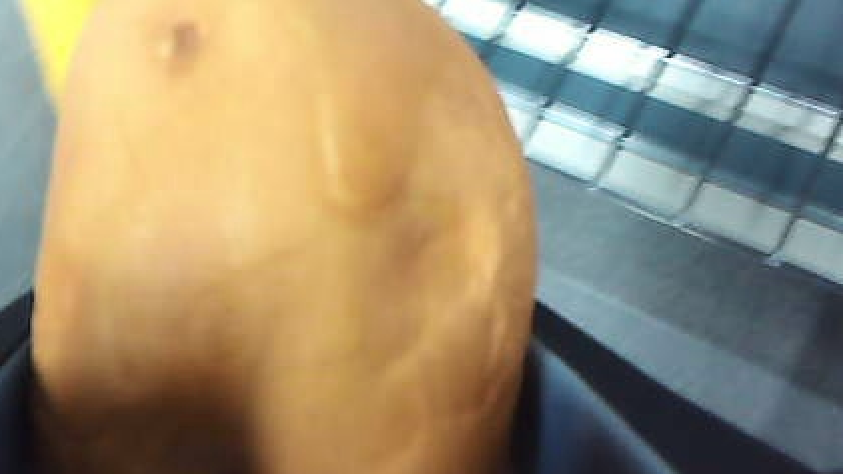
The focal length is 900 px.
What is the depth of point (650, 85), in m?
0.29
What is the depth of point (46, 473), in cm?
9.9
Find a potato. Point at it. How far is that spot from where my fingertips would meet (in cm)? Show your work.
Where the fingertips would meet: pixel (288, 296), depth ≈ 13.4 cm
Potato: pixel (284, 249), depth ≈ 8.4 cm
Forward = object depth - fingertip depth = 8.4 - 13.4 = -5.0 cm
Right of the fingertips ≈ 0.0 cm
Down from the fingertips ≈ -1.4 cm
Straight-line distance = √(forward² + right² + down²) = √((-5.0)² + 0.0² + (-1.4)²) = 5.2 cm
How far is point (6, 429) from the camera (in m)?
0.10
